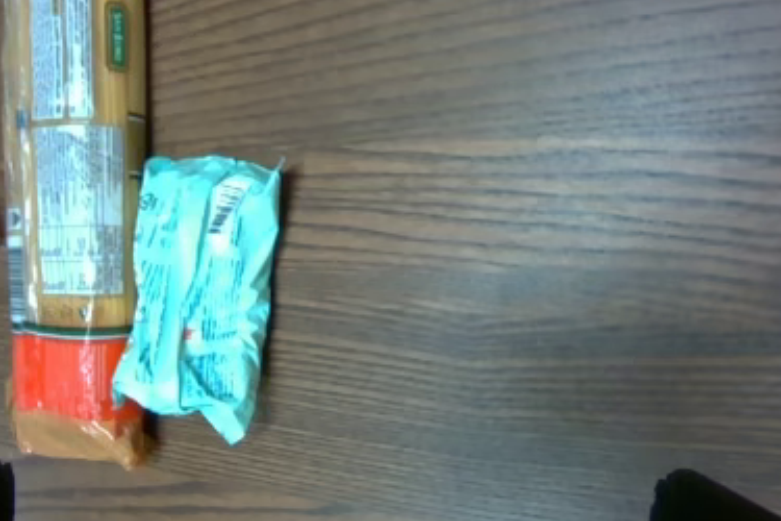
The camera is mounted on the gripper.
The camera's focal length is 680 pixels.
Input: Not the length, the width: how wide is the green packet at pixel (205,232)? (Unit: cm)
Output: 6.1 centimeters
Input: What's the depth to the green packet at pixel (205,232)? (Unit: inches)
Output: 12.0 inches
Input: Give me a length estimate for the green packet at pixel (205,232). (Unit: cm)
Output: 11.9 centimeters
